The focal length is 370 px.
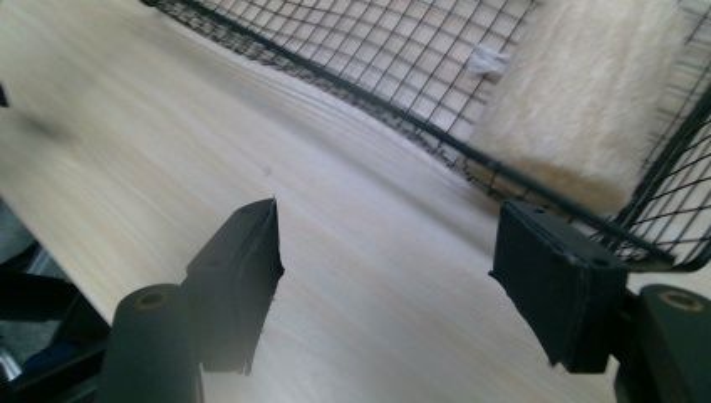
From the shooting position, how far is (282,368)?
0.682 feet

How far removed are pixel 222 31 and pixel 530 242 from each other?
27.4cm

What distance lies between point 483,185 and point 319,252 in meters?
0.099

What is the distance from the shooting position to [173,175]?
10.25 inches

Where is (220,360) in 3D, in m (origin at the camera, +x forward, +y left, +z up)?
(0.073, 0.027, -0.032)

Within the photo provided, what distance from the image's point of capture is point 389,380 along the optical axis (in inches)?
7.44

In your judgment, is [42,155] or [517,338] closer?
[517,338]

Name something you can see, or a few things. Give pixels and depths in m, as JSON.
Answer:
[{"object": "roll", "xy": [579, 101], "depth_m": 0.126}]

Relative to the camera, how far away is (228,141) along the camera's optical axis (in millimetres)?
251

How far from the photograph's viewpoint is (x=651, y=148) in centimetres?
17.2

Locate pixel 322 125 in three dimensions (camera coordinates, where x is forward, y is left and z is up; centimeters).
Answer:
(23.1, 2.0, 4.9)

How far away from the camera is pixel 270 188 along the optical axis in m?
0.233

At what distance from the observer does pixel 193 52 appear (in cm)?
27.8

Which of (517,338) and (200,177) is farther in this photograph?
(200,177)

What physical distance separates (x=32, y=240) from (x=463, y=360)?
4.774 ft

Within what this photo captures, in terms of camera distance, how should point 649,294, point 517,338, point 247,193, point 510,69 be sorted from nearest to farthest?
point 649,294
point 510,69
point 517,338
point 247,193

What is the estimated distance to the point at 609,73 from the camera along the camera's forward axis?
0.417ft

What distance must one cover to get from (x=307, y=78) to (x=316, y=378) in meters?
0.184
